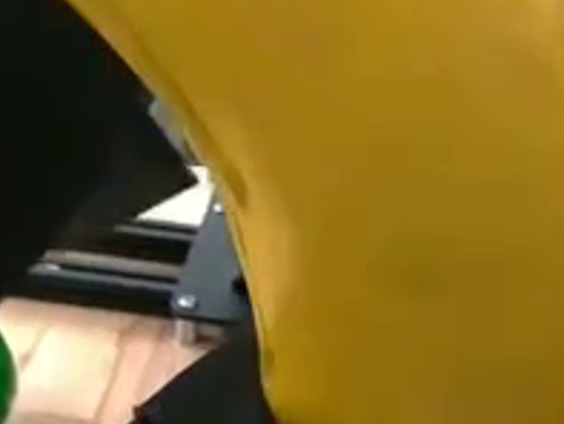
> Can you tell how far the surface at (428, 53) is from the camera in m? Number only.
0.067
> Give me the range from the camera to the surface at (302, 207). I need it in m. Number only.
0.073
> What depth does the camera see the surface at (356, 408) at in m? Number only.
0.078
